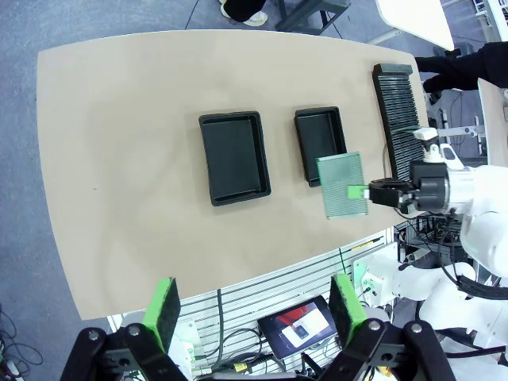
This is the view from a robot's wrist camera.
The estimate for the length of the board is 11.4 centimetres.
Looking through the camera, the board is about 51.4 centimetres away.
Measured across, the board comes to 8.1 centimetres.
